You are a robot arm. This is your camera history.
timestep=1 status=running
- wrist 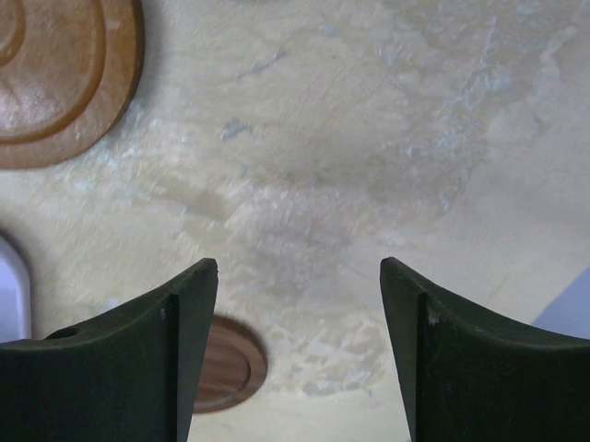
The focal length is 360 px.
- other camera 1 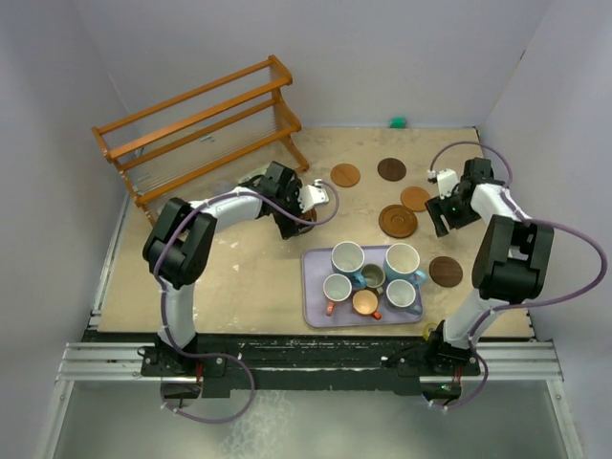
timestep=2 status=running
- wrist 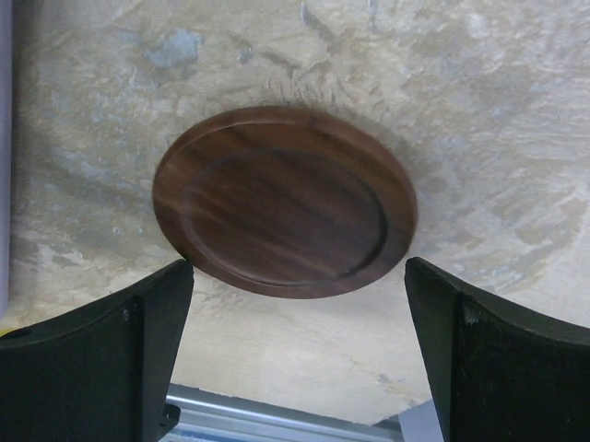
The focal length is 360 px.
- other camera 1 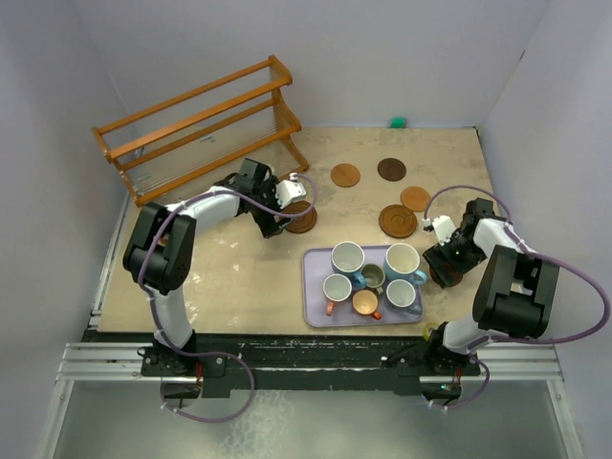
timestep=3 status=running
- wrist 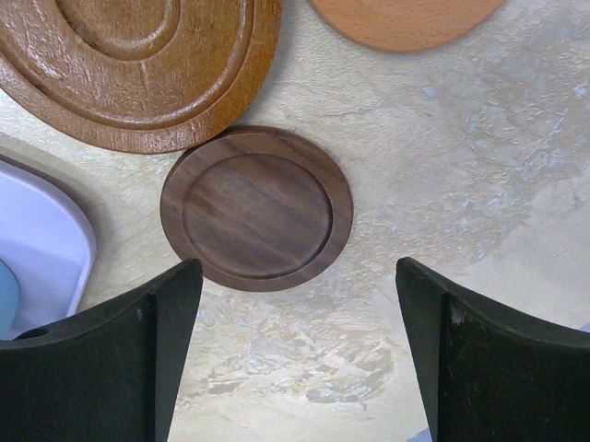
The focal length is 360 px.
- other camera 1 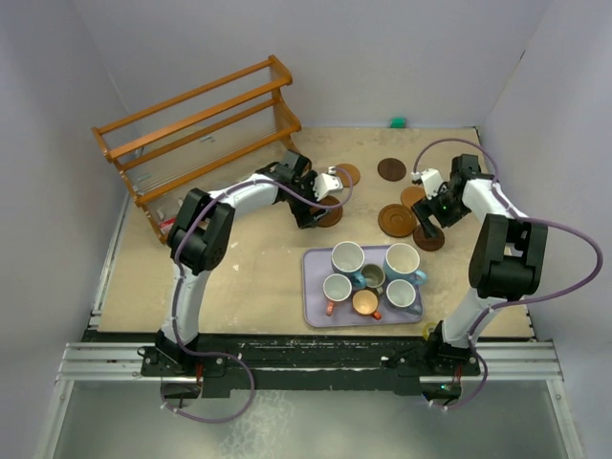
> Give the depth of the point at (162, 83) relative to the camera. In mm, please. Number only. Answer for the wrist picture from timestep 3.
134
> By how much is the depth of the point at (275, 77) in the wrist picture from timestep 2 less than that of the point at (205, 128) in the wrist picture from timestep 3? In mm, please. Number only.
43
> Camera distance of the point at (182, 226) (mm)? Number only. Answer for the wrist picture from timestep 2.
129
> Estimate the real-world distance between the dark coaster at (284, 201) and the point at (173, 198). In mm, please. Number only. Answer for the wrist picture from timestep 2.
37
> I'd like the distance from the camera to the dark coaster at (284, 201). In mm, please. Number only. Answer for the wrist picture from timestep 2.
119
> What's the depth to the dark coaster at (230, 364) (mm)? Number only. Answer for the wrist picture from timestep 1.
216
